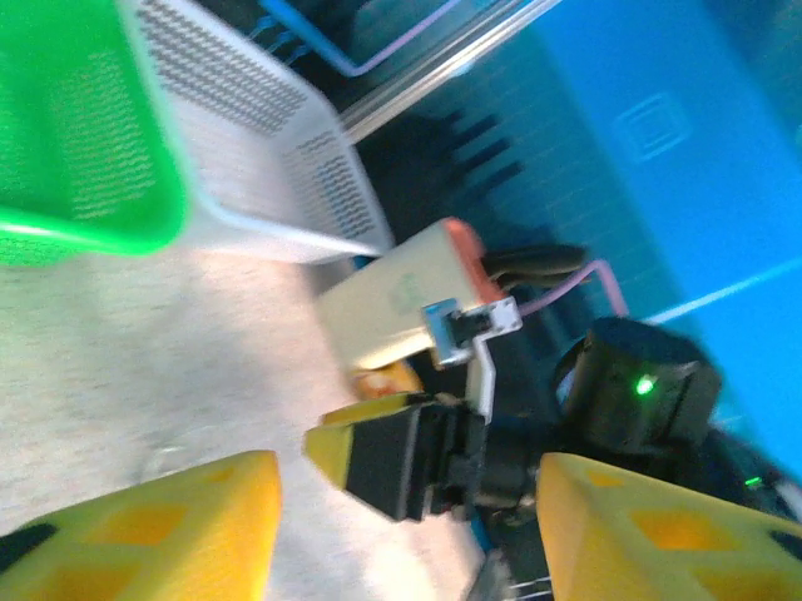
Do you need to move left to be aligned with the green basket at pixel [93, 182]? yes
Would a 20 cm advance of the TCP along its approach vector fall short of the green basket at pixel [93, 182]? yes
